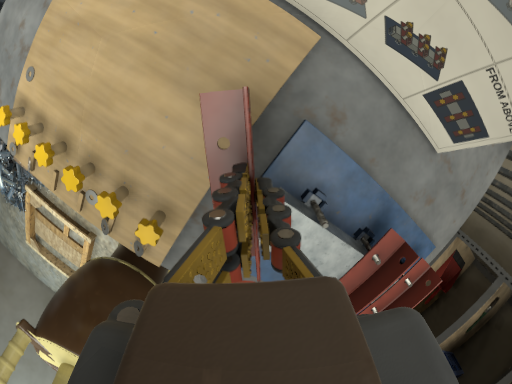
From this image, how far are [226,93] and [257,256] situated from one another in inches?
5.26

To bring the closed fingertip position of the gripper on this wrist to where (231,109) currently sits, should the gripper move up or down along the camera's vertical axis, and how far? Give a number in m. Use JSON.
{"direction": "up", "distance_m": 0.069}

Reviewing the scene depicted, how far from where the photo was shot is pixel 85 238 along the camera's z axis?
1235 mm

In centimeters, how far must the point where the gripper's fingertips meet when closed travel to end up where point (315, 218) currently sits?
11.5

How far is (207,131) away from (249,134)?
0.051 meters

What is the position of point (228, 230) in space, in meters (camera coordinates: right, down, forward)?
(-0.012, 0.017, 0.098)

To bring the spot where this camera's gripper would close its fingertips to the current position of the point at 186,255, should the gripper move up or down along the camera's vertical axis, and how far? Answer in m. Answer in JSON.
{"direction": "down", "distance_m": 0.018}

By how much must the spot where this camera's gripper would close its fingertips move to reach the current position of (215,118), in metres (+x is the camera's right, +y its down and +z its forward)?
(-0.031, -0.063, 0.006)

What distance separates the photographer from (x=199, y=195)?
0.894ft

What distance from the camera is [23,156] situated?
9.36 inches

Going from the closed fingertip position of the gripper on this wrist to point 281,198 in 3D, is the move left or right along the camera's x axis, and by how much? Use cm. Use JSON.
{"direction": "right", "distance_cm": 1.9}

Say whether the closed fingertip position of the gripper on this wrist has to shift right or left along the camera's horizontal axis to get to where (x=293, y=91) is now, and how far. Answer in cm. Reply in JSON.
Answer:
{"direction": "right", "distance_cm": 4.4}

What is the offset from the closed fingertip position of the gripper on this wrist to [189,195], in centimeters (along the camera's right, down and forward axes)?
(-8.0, 0.0, 10.3)

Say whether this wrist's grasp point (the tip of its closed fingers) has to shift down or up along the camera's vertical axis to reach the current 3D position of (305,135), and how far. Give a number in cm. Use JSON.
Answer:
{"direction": "up", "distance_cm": 6.8}

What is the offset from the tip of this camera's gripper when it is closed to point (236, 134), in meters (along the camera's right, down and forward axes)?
(-0.014, -0.051, 0.011)

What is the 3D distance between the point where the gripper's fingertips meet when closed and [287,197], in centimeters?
9.1

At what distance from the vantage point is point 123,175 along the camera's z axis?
0.259 meters

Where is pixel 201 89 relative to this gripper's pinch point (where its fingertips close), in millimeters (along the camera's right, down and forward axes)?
(-57, -114, 55)

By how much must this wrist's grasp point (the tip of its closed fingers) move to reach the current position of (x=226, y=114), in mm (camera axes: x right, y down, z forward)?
(-22, -66, 5)
